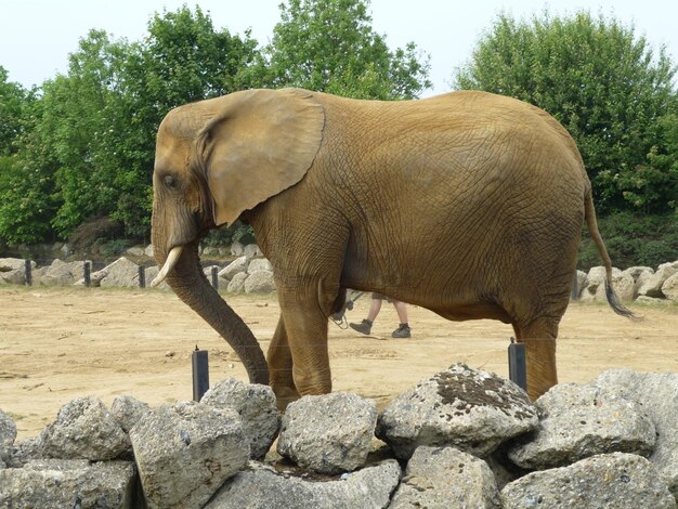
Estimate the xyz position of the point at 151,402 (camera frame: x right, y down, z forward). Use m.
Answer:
(-1.66, 1.31, 9.16)

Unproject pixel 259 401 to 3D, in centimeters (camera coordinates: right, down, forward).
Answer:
(-44, 82, 576)

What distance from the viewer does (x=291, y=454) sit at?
5605 mm

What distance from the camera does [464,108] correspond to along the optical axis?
735cm

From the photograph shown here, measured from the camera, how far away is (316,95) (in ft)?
24.8

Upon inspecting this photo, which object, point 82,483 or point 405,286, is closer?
point 82,483

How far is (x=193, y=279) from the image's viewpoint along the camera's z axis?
315 inches

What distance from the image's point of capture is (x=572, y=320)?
16641 mm

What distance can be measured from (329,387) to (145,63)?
27604mm

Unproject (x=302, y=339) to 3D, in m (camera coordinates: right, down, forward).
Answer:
(-0.25, 0.60, 7.26)

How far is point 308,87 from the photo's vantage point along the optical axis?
113ft

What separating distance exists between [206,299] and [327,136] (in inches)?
65.4

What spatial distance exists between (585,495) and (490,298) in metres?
2.26

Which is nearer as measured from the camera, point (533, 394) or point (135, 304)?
point (533, 394)

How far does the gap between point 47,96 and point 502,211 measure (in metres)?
37.4

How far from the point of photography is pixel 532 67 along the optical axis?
27938mm

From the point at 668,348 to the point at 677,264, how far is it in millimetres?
6722

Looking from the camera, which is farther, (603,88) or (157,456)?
(603,88)

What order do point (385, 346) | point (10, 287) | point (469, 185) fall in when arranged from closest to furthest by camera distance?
point (469, 185) < point (385, 346) < point (10, 287)

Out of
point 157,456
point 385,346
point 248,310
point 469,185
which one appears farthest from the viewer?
point 248,310

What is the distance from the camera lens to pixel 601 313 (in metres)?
17.4

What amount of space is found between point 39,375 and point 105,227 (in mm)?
24563

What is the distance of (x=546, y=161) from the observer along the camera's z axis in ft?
23.0
